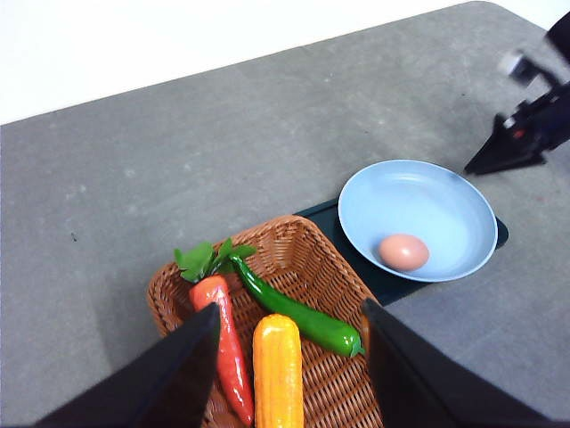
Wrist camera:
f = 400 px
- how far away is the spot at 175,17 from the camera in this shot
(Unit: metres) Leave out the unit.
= 0.700
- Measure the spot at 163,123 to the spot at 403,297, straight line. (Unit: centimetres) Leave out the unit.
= 48.0
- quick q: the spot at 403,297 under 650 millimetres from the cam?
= yes
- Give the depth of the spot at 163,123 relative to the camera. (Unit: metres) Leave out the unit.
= 0.688
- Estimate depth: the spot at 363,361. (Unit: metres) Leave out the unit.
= 0.422
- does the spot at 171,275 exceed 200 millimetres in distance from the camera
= yes
